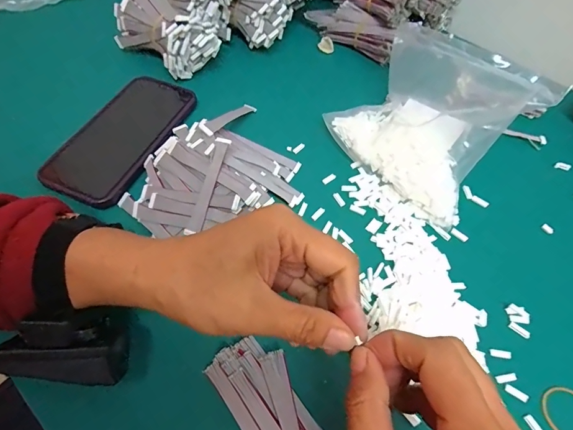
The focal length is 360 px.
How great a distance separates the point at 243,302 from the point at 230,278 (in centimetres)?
1.3

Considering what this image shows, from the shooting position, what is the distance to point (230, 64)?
1.419 ft

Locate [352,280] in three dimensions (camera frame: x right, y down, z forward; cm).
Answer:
(3.3, 3.3, 18.5)

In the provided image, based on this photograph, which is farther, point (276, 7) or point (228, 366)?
point (276, 7)

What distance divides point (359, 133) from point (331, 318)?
219 millimetres

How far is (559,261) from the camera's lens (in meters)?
0.32

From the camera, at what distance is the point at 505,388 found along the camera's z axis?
10.13 inches

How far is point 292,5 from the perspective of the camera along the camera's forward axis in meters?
0.45

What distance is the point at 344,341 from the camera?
0.606 feet

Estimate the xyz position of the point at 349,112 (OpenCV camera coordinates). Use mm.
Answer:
(62, -102, 367)

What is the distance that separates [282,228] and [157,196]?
158mm

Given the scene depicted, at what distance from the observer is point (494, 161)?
0.37 metres

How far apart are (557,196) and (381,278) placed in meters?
0.20

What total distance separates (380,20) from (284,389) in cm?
40.2

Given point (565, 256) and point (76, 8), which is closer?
point (565, 256)

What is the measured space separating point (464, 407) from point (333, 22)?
433 mm

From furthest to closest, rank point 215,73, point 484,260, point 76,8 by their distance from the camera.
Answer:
1. point 76,8
2. point 215,73
3. point 484,260

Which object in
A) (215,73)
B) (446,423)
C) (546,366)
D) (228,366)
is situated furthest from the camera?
(215,73)

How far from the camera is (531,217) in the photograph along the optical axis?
0.34 m

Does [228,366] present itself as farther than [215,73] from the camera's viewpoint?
No

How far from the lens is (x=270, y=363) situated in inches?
9.52

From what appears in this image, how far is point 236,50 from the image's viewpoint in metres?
0.44

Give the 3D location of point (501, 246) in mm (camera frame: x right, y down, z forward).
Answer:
(185, 27, 324)
